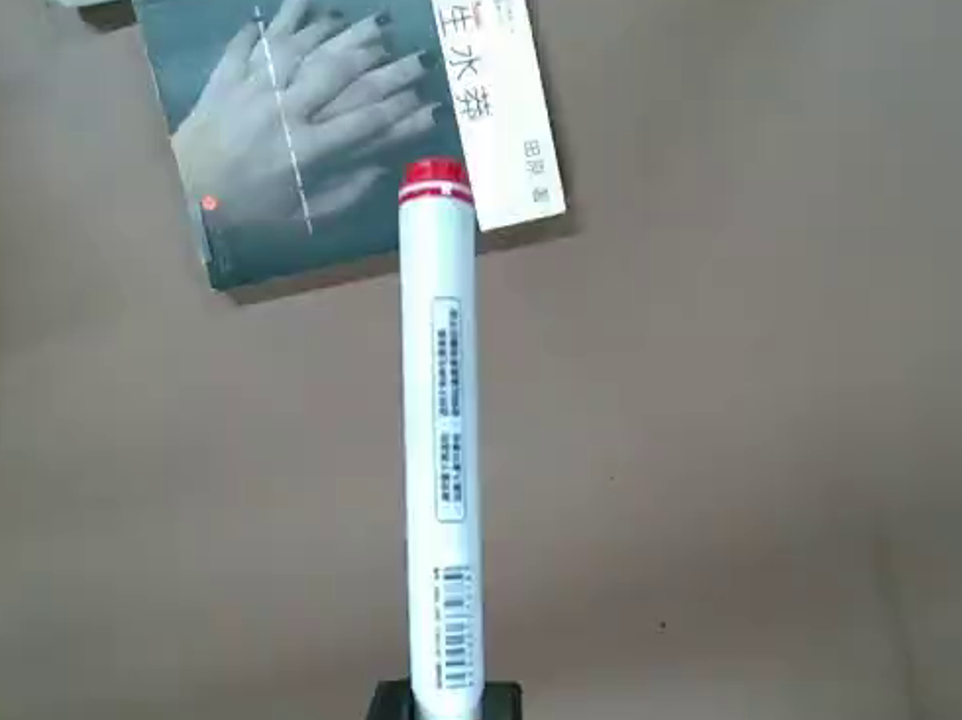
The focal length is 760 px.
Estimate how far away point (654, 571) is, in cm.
47.9
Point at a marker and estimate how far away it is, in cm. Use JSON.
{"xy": [438, 210], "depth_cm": 15.1}
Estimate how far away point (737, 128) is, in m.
0.429
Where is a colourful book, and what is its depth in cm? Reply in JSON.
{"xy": [303, 91], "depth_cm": 42.1}
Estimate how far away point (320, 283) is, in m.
0.450
